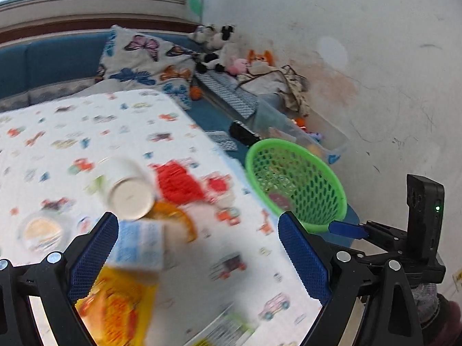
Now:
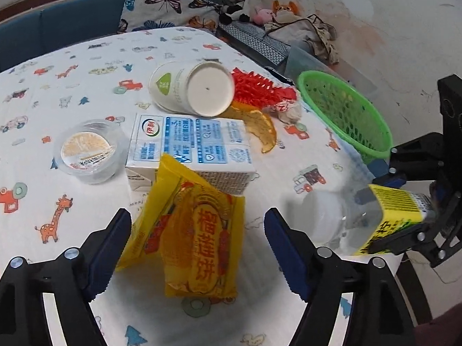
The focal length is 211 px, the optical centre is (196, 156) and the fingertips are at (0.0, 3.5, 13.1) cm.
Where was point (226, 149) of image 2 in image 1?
[141, 251]
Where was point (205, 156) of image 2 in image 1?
[122, 256]
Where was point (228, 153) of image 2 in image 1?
[141, 254]
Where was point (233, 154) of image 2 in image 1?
[146, 256]
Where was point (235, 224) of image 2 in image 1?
[143, 307]
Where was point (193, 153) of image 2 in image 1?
[114, 252]
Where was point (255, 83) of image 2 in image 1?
[184, 181]
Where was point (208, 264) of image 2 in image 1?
[118, 332]
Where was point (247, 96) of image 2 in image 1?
[177, 193]
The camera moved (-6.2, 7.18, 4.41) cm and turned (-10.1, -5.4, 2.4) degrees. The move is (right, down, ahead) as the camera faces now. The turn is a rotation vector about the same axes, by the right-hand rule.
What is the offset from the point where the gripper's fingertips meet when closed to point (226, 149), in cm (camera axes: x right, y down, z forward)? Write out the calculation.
In image 1: (141, 251)
Lens distortion: too large to triangulate
Depth ≈ 18.0 cm
Right of the camera = (x − centre x) × depth / focal length = (226 − 196) × 18.0 / 211 = 2.6 cm
Down from the camera = (y − centre y) × depth / focal length = (149 − 156) × 18.0 / 211 = -0.6 cm
Offset = (right, down, depth) − fingertips = (2.6, -0.6, 18.0) − (0.0, 3.5, 13.1) = (2.6, -4.1, 4.9) cm
Between the fingers? no
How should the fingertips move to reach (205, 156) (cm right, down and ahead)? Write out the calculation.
In image 1: (122, 256)
Lens distortion: too large to triangulate
Depth ≈ 17.2 cm
Right of the camera = (x − centre x) × depth / focal length = (205 − 196) × 17.2 / 211 = 0.7 cm
Down from the camera = (y − centre y) × depth / focal length = (156 − 156) × 17.2 / 211 = 0.0 cm
Offset = (right, down, depth) − fingertips = (0.7, 0.0, 17.2) − (0.0, 3.5, 13.1) = (0.7, -3.5, 4.1) cm
Between the fingers? no
